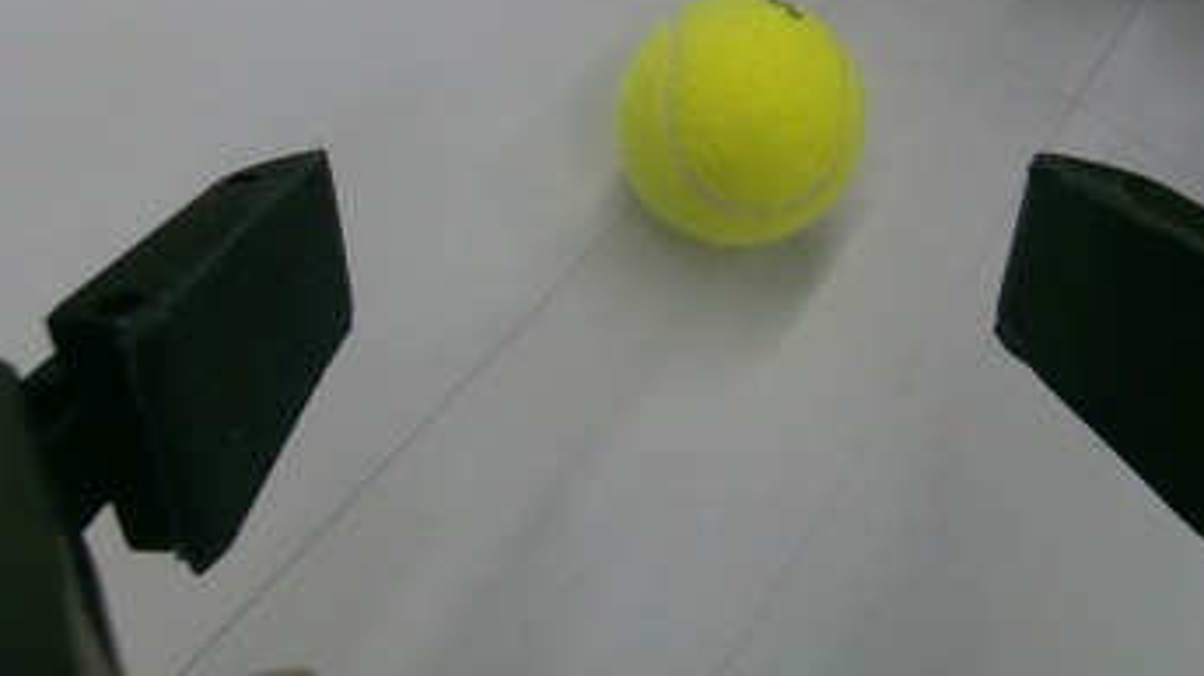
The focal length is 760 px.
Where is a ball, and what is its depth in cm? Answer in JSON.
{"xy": [743, 117], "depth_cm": 17.7}
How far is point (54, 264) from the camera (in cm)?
19.9
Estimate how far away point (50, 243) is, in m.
0.201
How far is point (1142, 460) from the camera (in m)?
0.076
